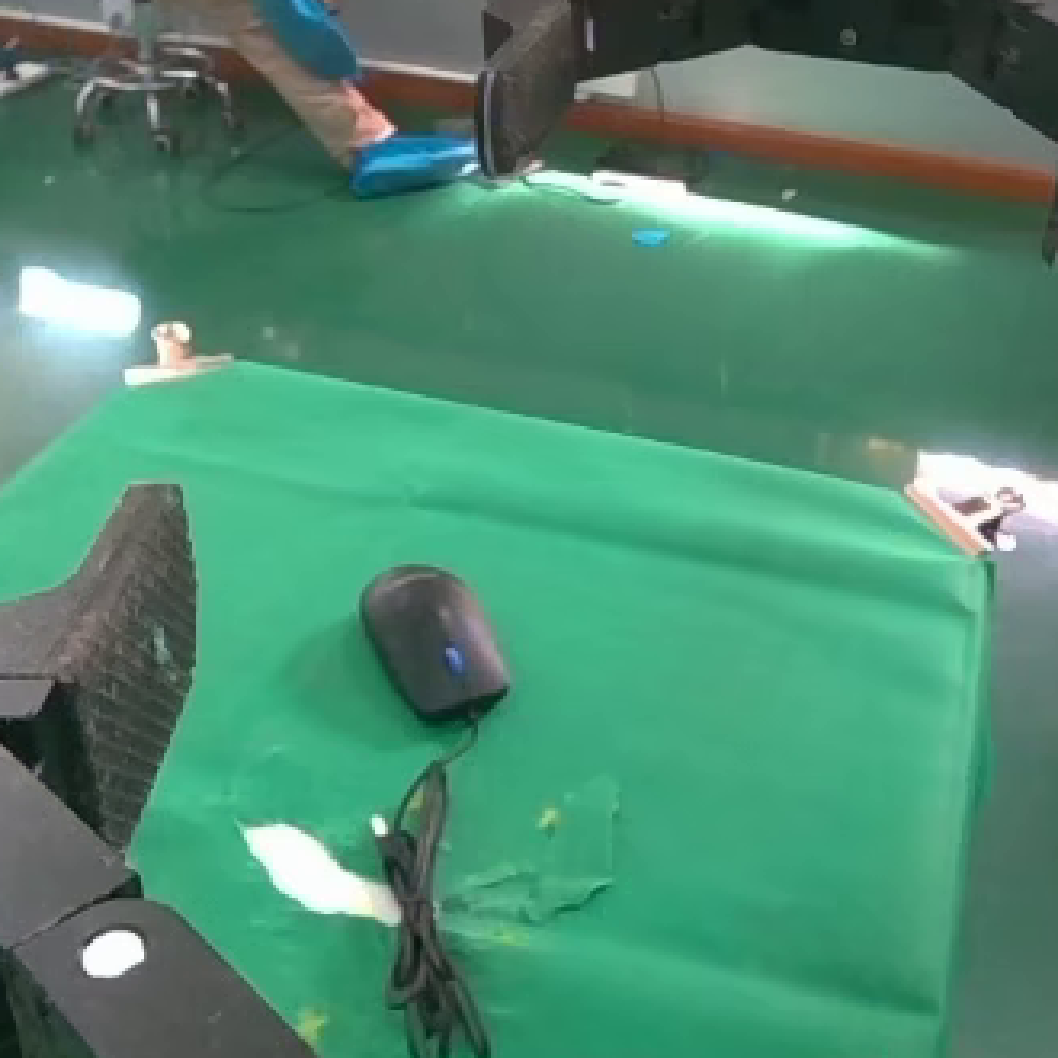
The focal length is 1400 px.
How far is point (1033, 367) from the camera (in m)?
2.26
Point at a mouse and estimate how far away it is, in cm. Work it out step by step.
Position in the image: (431, 642)
Endpoints: (384, 665), (485, 618)
Size in the image = sqrt((485 - 384)**2 + (665 - 618)**2) = 111 px
True size ~ 5.6 cm
Depth = focal length * true size / size in the image = 1400 * 5.6 / 111 = 70.6 cm
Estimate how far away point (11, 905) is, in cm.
9.1
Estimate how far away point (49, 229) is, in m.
2.55
